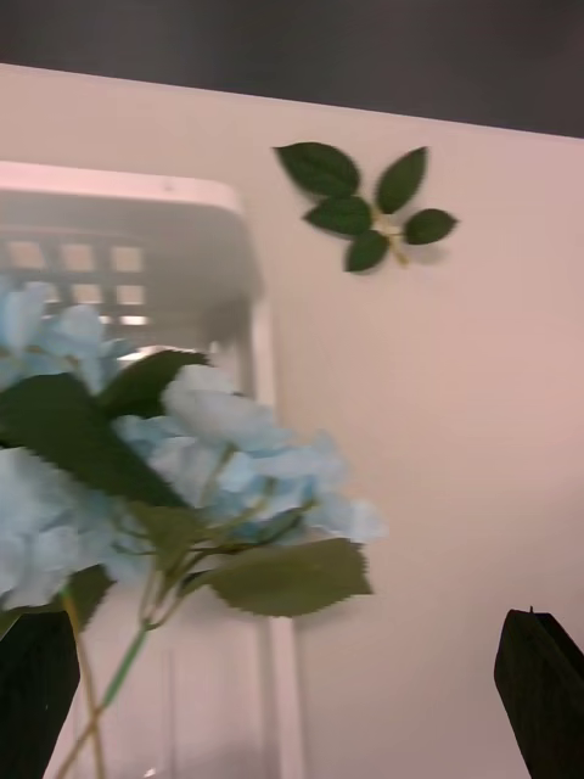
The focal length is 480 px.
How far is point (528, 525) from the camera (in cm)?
37.0
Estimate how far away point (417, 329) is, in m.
0.384
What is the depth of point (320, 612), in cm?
31.4
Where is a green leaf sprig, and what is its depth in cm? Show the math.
Location: (337, 179)
Endpoints: (306, 220), (426, 172)
Size in pixels = √((426 − 306)² + (220 − 172)²) = 129 px
Physical size ≈ 10.5 cm
Depth = focal length × physical size ÷ size in pixels = 480 × 10.5 ÷ 129 = 39.1 cm
